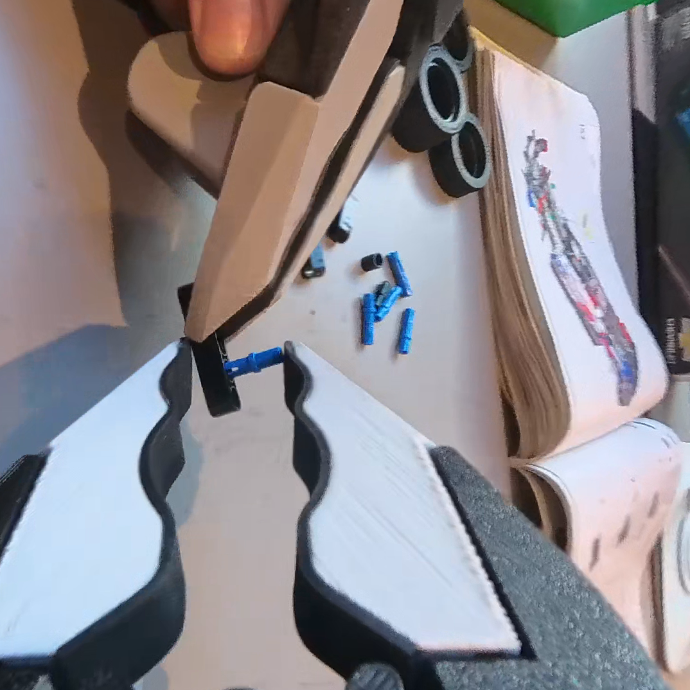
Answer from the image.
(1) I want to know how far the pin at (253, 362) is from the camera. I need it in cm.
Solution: 14.1
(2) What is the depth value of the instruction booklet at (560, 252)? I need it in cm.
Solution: 38.7
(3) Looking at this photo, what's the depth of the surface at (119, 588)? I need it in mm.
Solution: 62
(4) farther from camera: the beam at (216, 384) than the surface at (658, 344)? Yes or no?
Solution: no
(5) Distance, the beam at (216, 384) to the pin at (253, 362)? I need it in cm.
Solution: 1.2
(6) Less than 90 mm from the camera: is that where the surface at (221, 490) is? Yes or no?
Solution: no
